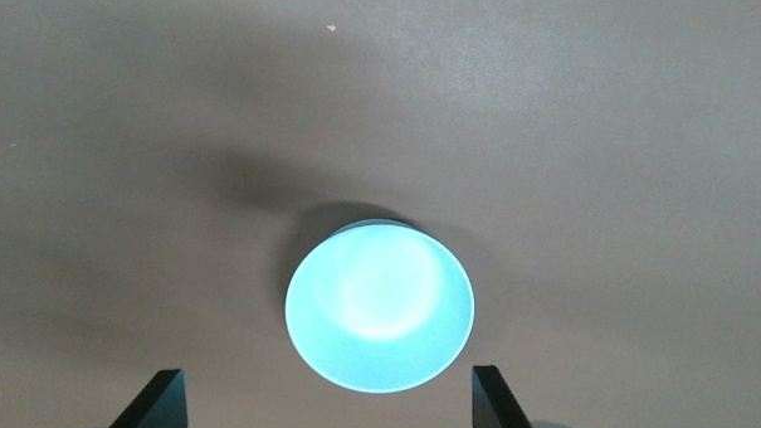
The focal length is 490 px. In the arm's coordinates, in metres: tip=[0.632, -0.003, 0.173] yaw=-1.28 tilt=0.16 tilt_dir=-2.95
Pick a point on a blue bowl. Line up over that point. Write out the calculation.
Blue bowl: pixel (379, 298)
Where the gripper would land: (345, 226)
Offset right in the image ≈ 0.022 m
Offset up in the image ≈ -0.062 m
Image right, in the arm's axes = (cos(yaw), sin(yaw)) = (cos(-1.28), sin(-1.28)) = (0.287, -0.958)
Image up, in the arm's axes = (-sin(yaw), cos(yaw)) = (0.958, 0.287)
Move = offset right * image right + offset up * image up = 0.022 * (0.287, -0.958) + (-0.062) * (0.958, 0.287) = (-0.053, -0.039) m
Goal = tip + move = (0.632, -0.003) + (-0.053, -0.039) = (0.579, -0.042) m
Length of the move = sqrt((-0.053)^2 + (-0.039)^2) = 0.066 m
Lined up already (within 0.02 m)? 0.066 >= 0.02, so no
